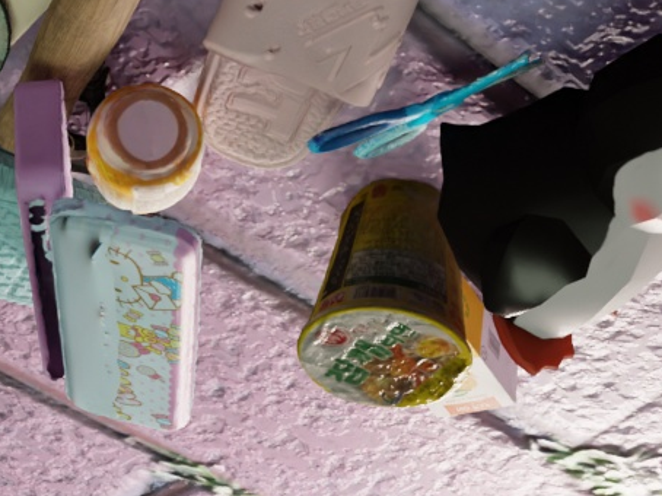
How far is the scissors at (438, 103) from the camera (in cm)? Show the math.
Edge pixels: (310, 151), (540, 61)
Actual size across the view ≈ 13.0 cm
Size in the image = √((540 - 310)² + (151 - 61)²) = 247 px
Focal length ≈ 1340 px
Depth = focal length × actual size / size in the image = 1340 × 13.0 / 247 = 70.5 cm
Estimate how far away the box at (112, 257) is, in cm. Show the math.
Edge pixels: (59, 82), (101, 416)
Actual size across the view ≈ 17.9 cm
Size in the image = √((101 - 59)² + (416 - 82)²) = 337 px
Depth = focal length × actual size / size in the image = 1340 × 17.9 / 337 = 71.2 cm
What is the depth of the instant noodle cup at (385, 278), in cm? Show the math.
Edge pixels: (385, 179), (385, 406)
Actual size across the view ≈ 13.3 cm
Size in the image = 406 - 179 = 227 px
Depth = focal length × actual size / size in the image = 1340 × 13.3 / 227 = 78.5 cm
